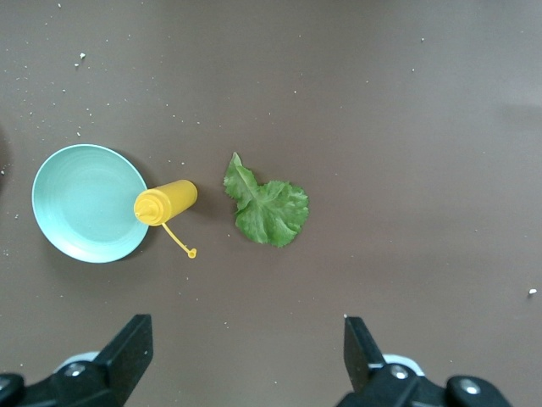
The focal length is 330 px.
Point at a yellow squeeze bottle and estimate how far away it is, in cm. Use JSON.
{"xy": [158, 203], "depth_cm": 40.4}
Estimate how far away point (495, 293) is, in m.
0.574
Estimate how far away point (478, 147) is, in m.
0.528
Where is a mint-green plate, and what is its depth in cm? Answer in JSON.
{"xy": [87, 186], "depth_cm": 55.0}
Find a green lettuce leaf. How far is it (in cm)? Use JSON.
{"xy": [272, 214], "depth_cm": 54.5}
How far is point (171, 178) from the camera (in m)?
0.549
